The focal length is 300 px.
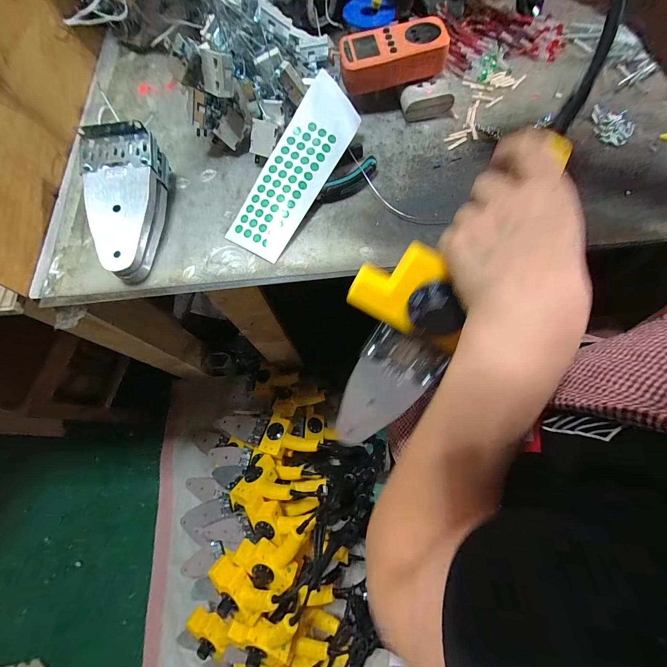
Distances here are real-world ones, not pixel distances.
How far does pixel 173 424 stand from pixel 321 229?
3.150ft

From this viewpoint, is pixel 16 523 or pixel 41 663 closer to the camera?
pixel 41 663

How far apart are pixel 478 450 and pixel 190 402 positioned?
1061 millimetres

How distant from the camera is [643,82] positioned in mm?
403

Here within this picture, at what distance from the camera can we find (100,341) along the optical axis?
67.9 centimetres

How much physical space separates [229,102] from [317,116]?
0.336ft

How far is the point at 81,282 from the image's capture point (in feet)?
1.06

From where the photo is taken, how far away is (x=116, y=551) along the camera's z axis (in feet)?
3.02

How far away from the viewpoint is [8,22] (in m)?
0.32

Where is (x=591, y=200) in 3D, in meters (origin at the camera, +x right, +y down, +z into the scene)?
(0.300, -0.155, 0.345)

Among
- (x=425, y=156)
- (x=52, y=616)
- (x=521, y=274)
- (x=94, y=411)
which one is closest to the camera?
(x=521, y=274)

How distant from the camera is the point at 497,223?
0.587ft

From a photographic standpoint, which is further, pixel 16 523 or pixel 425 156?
pixel 16 523

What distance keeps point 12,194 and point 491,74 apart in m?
0.61

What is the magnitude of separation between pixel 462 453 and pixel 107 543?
122.9 centimetres

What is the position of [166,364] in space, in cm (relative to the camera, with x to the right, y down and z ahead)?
(-49.2, 9.1, 87.4)

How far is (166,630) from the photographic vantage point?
847mm

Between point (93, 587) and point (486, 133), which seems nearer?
point (486, 133)

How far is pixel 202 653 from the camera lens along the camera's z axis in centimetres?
72.5

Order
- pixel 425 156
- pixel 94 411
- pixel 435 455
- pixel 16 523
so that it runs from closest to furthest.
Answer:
pixel 435 455 < pixel 425 156 < pixel 94 411 < pixel 16 523

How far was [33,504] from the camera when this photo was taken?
0.96m

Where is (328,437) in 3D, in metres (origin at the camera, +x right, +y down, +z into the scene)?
(-0.017, 0.328, 0.939)

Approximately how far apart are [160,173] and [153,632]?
1204 millimetres
